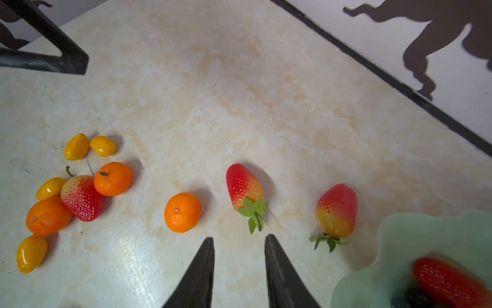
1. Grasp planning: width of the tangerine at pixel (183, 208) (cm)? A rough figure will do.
Around 4 centimetres
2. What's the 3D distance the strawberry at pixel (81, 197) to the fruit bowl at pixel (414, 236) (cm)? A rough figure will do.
Around 36 centimetres
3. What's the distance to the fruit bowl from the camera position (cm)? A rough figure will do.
Around 15 centimetres
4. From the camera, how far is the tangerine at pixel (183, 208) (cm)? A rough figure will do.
Around 20 centimetres
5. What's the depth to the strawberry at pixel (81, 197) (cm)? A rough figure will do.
Around 22 centimetres
